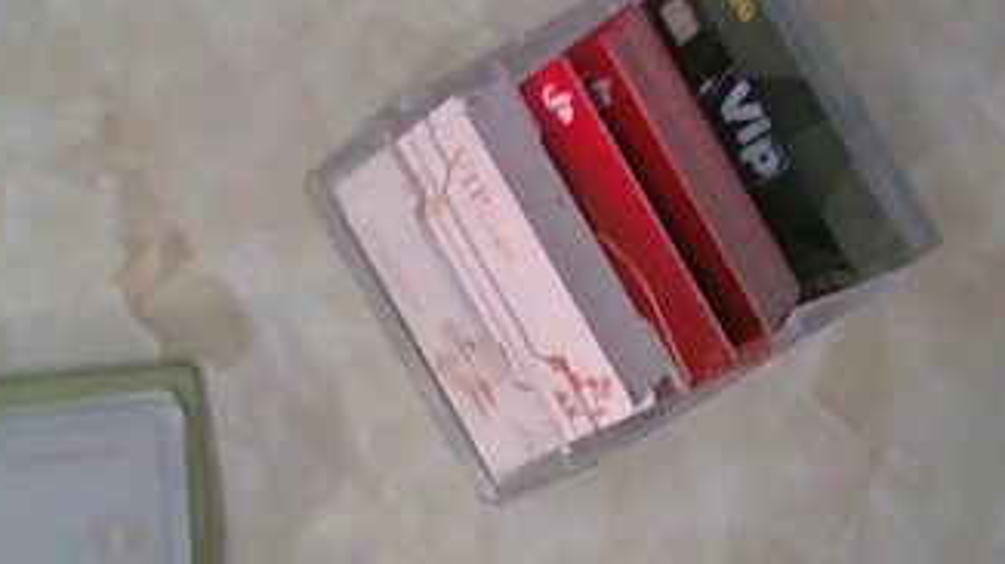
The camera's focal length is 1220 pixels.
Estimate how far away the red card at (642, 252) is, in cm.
29.8
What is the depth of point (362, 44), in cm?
35.0
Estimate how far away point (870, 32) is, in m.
0.397
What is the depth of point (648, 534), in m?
0.348
